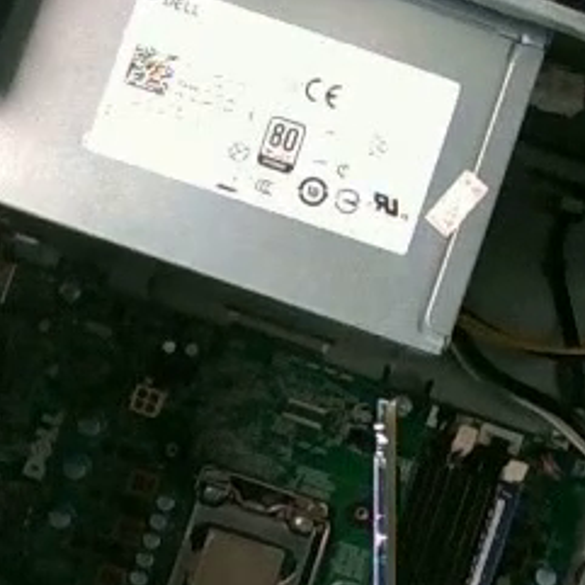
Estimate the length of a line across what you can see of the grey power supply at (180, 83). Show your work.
Actual size ~ 12.0 cm
Edges: (4, 21), (494, 195)
Apparent size = sqrt((494 - 4)**2 + (195 - 21)**2) = 520 px
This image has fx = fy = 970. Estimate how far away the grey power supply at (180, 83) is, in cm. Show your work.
Distance from the camera = focal length * actual size / apparent size = 970 * 12.0 / 520 = 22.4 cm
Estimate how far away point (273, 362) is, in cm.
36.4
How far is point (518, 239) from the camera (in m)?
0.379
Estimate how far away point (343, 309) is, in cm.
22.3
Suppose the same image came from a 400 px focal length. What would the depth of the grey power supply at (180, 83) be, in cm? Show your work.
Distance from the camera = focal length * actual size / apparent size = 400 * 12.0 / 520 = 9.2 cm
